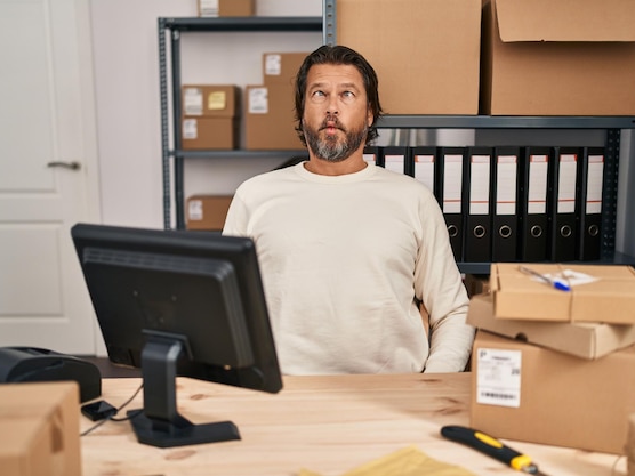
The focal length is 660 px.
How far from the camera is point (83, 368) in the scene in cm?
125

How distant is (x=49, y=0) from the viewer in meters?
3.52

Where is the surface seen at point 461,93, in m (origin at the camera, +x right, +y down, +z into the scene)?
(0.44, -0.44, 2.01)

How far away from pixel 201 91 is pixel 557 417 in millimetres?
2544

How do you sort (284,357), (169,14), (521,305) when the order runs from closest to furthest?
(521,305) < (284,357) < (169,14)

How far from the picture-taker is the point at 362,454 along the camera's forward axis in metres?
1.02

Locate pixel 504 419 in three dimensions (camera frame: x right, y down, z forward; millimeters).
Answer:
(305, 296, 1071)

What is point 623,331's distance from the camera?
1.02 m

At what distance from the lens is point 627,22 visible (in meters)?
1.90

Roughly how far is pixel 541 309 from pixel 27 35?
3.37 m

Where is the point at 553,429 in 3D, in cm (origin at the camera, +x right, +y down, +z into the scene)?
(38, 31, 105)

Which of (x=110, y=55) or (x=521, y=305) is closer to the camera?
(x=521, y=305)

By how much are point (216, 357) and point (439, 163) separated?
4.09 ft

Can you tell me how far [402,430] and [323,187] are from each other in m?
0.83

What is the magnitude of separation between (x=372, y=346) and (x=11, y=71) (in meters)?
2.82

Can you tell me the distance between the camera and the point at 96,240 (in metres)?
1.09

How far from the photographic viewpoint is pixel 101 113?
362 centimetres

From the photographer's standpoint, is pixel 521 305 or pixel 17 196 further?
pixel 17 196

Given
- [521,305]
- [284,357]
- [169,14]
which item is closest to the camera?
[521,305]

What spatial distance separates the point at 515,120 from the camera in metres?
2.01

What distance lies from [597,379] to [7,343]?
3.48 m

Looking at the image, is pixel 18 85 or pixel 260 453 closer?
pixel 260 453

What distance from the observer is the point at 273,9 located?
138 inches
